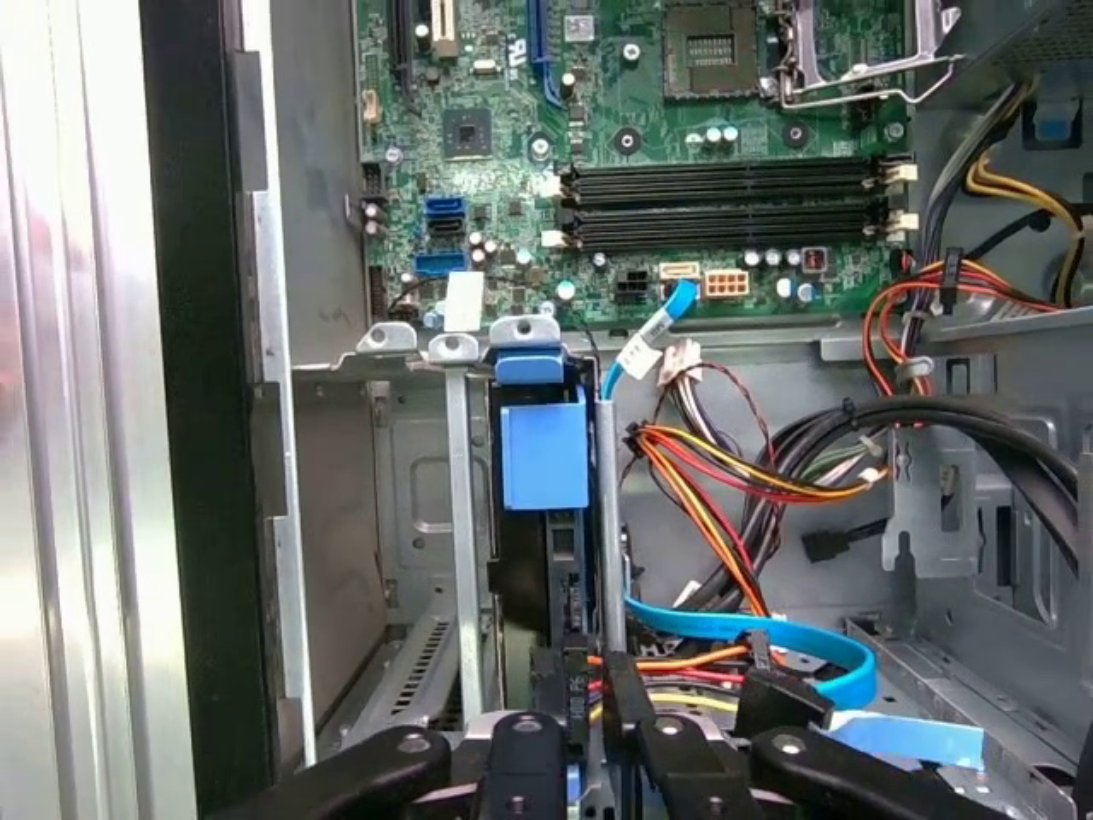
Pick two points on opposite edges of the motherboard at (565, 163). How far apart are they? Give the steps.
Physical size ≈ 23.3 cm
Opposite edges: (362, 163), (904, 163)
Size in the image = 904 − 362 = 542 px
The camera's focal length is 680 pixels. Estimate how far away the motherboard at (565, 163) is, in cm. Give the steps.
Depth = focal length × physical size ÷ size in the image = 680 × 23.3 ÷ 542 = 29.2 cm
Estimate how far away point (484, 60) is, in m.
0.297
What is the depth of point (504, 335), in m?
0.165
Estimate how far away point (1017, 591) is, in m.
0.303
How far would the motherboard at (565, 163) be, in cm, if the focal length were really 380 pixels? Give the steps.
Depth = focal length × physical size ÷ size in the image = 380 × 23.3 ÷ 542 = 16.3 cm
